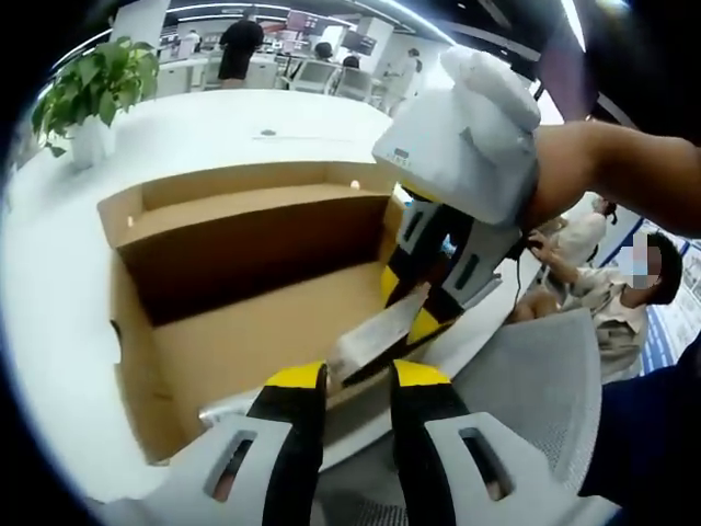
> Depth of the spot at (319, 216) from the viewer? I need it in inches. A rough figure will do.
About 9 in.
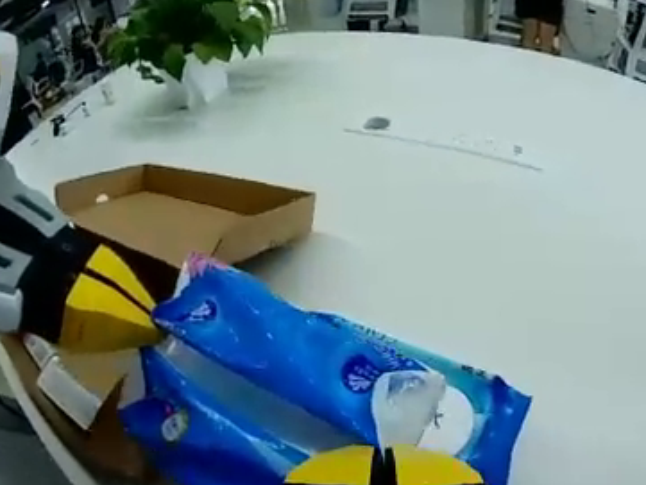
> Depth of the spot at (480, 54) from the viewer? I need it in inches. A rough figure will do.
About 31 in.
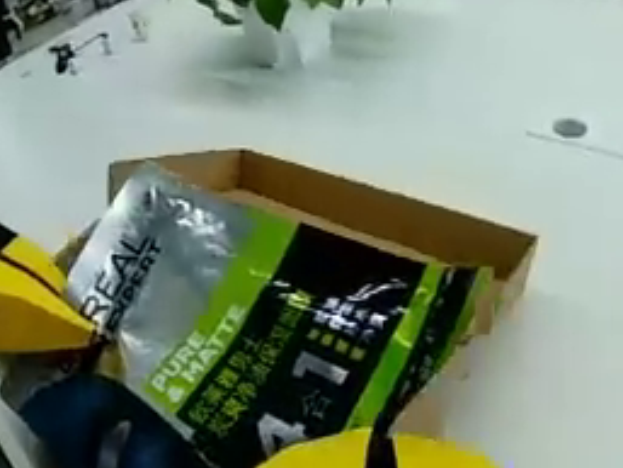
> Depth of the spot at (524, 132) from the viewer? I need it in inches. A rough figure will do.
About 20 in.
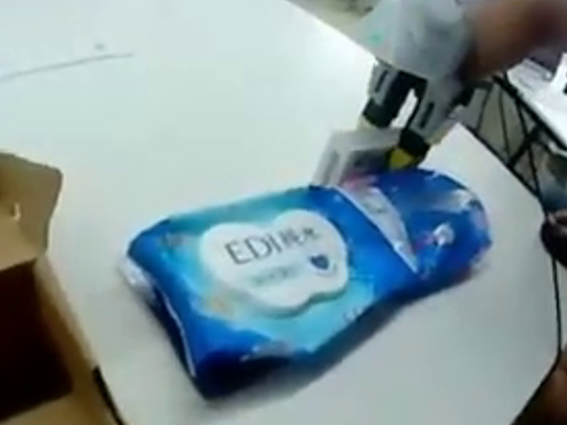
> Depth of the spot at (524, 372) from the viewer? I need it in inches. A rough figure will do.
About 13 in.
